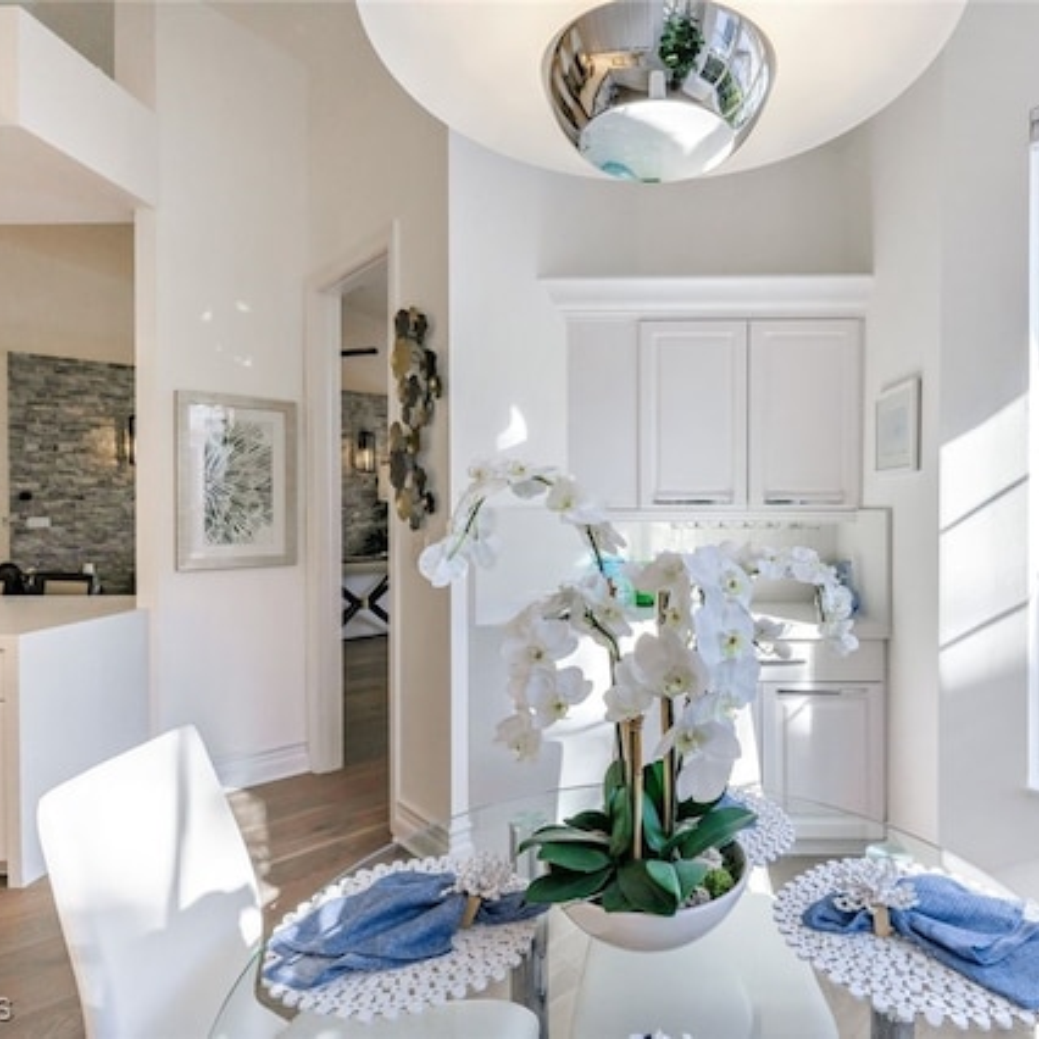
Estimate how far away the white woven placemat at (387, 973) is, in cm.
92.5
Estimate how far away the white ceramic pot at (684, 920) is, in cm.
85.8
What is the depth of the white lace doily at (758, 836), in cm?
135.3
